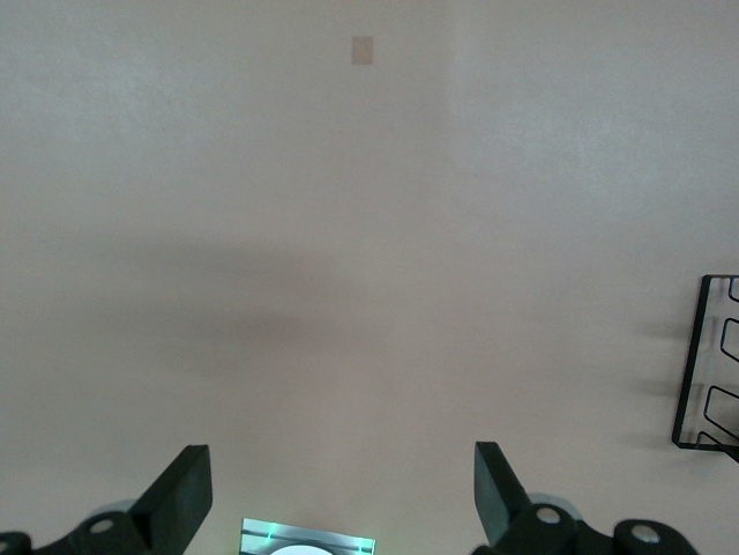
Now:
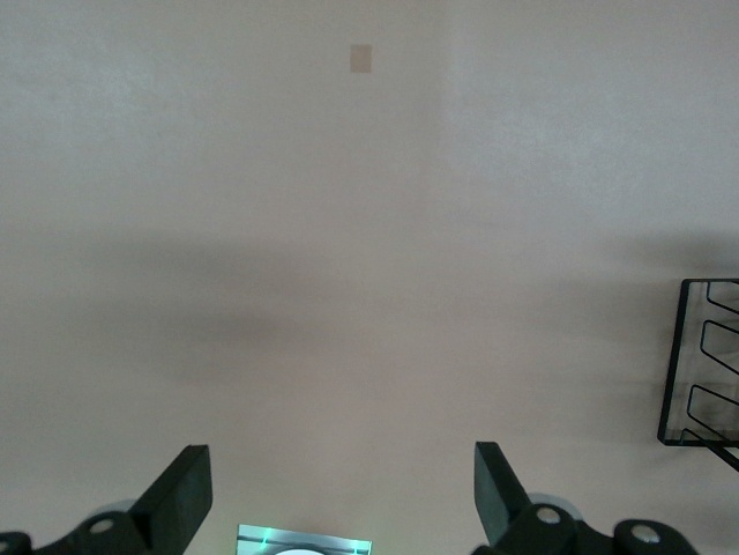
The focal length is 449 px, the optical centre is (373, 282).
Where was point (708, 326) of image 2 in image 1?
[729, 325]
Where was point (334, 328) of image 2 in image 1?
[336, 324]
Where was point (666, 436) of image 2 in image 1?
[681, 439]
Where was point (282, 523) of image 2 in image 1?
[285, 519]
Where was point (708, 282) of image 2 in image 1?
[730, 278]
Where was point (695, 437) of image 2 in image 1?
[712, 441]
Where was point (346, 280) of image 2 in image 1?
[349, 275]
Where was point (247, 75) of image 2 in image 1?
[249, 69]
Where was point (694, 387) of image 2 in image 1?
[712, 389]
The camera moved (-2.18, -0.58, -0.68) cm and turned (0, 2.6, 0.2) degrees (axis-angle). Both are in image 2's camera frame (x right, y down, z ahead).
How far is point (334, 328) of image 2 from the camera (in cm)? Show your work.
In image 1: (336, 324)
Lens distortion: small
With the camera's turn undone = (336, 324) rotated by (0, -2.6, -0.2) degrees = (316, 324)
Parallax in x = 316 - 334 = -18 px
Pixels from centre = 316 - 373 = -57 px
Depth = (focal length * move right - pixels from centre * move ahead) / parallax = (449 * (-2.18) - (-57) * (-0.68)) / (-18) = (-978.82 - 38.76) / (-18) = -1017.58 / (-18) = 56.5 cm
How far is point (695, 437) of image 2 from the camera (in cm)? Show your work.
In image 1: (712, 441)
Lens distortion: small
With the camera's turn undone = (712, 441) rotated by (0, -2.6, -0.2) degrees = (682, 435)
Parallax in x = 682 - 695 = -13 px
Pixels from centre = 682 - 373 = 309 px
Depth = (focal length * move right - pixels from centre * move ahead) / parallax = (449 * (-2.18) - 309 * (-0.68)) / (-13) = (-978.82 - (-210.12)) / (-13) = -768.7 / (-13) = 59.1 cm
